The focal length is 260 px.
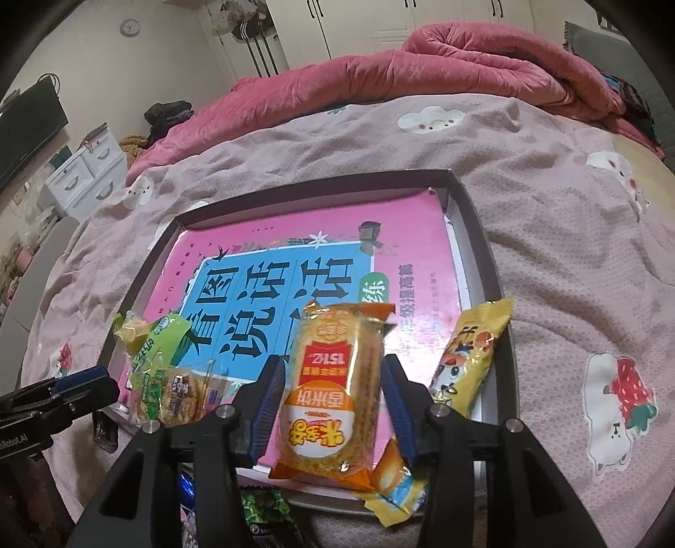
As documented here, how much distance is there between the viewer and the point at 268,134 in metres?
0.352

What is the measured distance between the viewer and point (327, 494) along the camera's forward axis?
9.4 cm

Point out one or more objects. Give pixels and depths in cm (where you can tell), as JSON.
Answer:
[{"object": "green-patterned wrapper", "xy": [266, 506], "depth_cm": 7.6}, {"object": "rumpled pink quilt", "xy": [422, 71]}, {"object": "yellow cartoon-printed packet", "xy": [473, 358], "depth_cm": 9.8}]

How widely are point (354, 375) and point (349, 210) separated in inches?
6.03

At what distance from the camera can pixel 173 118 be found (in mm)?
1368

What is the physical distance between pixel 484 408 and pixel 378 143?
278 mm

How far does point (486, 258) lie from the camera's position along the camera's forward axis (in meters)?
0.131

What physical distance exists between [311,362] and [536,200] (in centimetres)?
20.5

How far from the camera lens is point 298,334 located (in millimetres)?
137

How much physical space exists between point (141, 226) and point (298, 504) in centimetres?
43.1

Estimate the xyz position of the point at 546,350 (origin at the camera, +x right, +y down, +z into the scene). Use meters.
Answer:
(0.126, 0.033, 0.113)

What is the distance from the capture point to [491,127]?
0.241 meters

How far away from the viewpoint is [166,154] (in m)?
0.479

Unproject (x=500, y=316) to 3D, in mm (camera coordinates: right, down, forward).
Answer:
(76, 10, 101)

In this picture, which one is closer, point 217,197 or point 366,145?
point 366,145

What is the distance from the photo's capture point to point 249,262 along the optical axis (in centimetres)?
21.5

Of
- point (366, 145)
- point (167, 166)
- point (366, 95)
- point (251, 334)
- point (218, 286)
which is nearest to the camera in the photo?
point (251, 334)

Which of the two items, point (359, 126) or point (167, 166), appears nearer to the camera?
point (359, 126)
